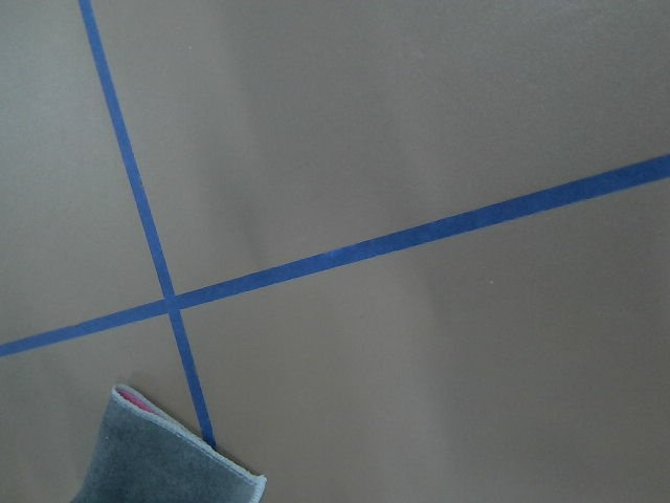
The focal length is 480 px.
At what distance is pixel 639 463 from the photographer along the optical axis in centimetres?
23.3

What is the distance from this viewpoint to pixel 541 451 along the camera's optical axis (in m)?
0.250

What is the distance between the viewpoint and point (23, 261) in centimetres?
38.0

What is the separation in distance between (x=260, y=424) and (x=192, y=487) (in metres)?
0.074

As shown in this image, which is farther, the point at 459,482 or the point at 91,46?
the point at 91,46

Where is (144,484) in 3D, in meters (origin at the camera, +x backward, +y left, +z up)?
(-0.346, 0.137, -0.169)

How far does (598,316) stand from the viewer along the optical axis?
0.234 m

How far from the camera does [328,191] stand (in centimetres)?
27.9

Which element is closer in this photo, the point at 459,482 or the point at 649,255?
the point at 649,255

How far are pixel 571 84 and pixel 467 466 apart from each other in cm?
20.4

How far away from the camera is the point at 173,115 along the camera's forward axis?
1.028 feet

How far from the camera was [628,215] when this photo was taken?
0.737 feet

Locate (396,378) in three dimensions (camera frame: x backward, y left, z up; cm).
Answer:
(-27.5, -3.5, -7.3)

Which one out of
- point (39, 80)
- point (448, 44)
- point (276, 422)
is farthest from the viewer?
point (39, 80)

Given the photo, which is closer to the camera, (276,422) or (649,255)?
(649,255)

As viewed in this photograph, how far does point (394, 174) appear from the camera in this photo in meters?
0.263

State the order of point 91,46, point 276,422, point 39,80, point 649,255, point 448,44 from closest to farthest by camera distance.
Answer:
point 649,255, point 448,44, point 276,422, point 91,46, point 39,80

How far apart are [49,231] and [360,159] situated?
0.253 m

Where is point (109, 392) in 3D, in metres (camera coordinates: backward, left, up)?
(-0.359, 0.168, -0.106)

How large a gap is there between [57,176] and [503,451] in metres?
0.351

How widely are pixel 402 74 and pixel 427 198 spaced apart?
0.220 feet

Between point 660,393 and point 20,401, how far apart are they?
0.451 m

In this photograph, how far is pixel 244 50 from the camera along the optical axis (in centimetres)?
29.0
